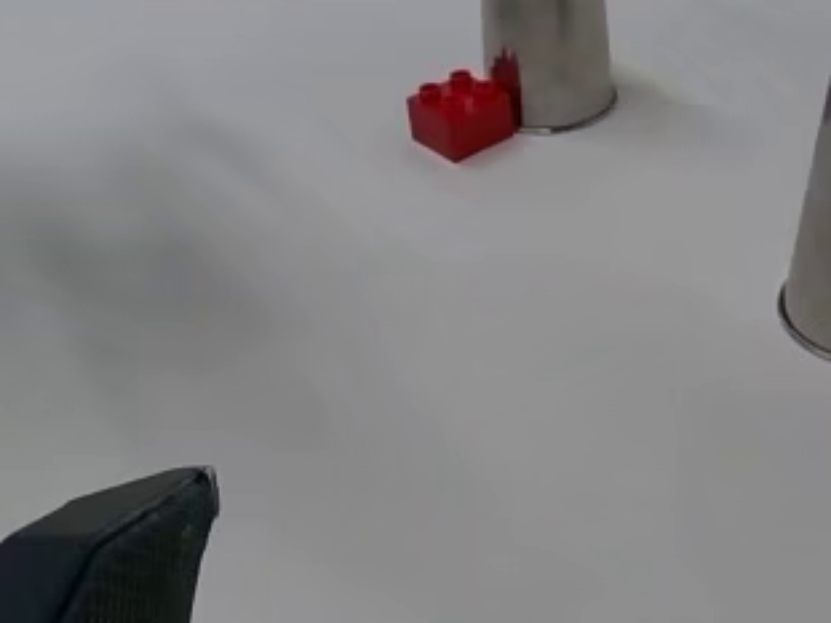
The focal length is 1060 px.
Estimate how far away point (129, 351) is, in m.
0.34
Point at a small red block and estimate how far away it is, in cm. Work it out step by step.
Position in the image: (460, 116)
Edges: (412, 136), (507, 93)
Size in the image = sqrt((507 - 412)^2 + (136 - 93)^2) = 104 px
True size ≈ 4.1 cm
Distance = focal length * true size / size in the image = 1060 * 4.1 / 104 = 41.8 cm
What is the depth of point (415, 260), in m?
0.36
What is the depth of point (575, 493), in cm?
27.7
